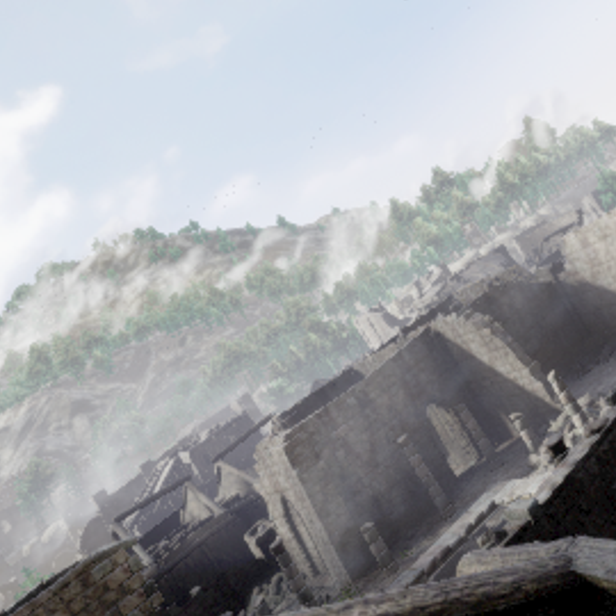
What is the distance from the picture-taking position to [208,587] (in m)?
42.1

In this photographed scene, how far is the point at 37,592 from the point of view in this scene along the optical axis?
27.6 m

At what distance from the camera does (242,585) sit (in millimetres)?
42813

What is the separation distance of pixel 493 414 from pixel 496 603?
3351cm

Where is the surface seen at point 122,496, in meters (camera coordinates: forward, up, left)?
(84.64, -18.15, 17.93)

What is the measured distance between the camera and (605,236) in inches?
1527

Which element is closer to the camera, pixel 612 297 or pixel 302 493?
pixel 302 493

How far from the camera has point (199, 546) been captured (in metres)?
48.7

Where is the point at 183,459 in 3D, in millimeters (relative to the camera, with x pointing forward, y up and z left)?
(68619, -12093, 9766)

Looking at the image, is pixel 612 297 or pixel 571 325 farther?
pixel 571 325

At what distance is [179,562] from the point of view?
48.0 metres

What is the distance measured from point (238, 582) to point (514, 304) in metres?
20.7

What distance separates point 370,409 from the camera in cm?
3718

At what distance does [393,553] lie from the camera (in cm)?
3475

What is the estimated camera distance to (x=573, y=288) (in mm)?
42830

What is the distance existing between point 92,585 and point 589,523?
15.5 meters

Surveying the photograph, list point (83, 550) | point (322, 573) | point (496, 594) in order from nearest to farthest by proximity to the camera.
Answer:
point (496, 594) → point (322, 573) → point (83, 550)

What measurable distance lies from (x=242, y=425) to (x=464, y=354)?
37092 mm

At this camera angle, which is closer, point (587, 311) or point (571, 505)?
point (571, 505)

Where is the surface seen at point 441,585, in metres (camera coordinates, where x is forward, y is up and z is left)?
(6.39, -2.20, -1.15)

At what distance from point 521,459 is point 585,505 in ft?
61.2

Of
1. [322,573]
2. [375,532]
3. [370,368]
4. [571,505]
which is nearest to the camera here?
[571,505]

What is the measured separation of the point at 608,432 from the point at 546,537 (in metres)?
3.02
